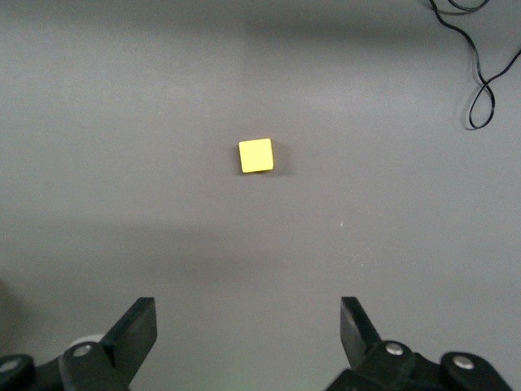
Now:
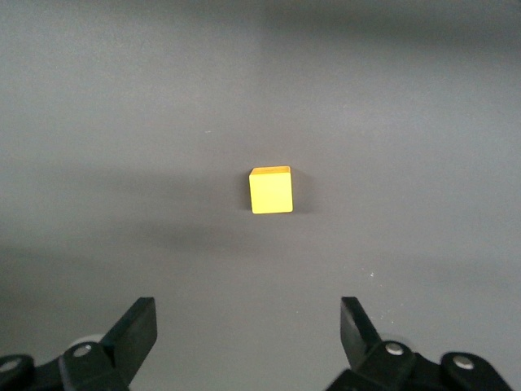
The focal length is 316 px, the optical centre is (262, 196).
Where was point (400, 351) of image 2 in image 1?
on the gripper
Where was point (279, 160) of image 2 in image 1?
[261, 134]
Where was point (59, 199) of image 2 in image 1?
[91, 175]
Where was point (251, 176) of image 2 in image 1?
[240, 143]
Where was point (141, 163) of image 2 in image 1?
[156, 142]
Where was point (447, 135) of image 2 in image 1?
[388, 109]
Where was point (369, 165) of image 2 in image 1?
[332, 135]
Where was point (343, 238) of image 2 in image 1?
[316, 195]
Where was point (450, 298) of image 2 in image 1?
[406, 241]
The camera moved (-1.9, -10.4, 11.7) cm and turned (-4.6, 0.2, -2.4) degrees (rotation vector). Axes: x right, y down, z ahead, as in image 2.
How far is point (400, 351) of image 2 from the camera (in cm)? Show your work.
Match in image 1: it moves with the camera, so can't triangulate
Depth: about 10.1 cm
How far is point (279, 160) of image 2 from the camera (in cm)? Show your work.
Match in image 1: (261, 134)
Lens distortion: small
With the camera's turn undone = (261, 134) rotated by (4.6, -0.2, 2.4) degrees = (263, 107)
Shift in y = 107 - 160 = -53 px
Pixels from centre = 107 - 196 = -89 px
Depth = (focal length * move down - pixels from centre * move ahead) / shift = (316 * (-10.4) - (-89) * 11.7) / (-53) = (-3286.4 - (-1041.3)) / (-53) = -2245.1 / (-53) = 42.4 cm
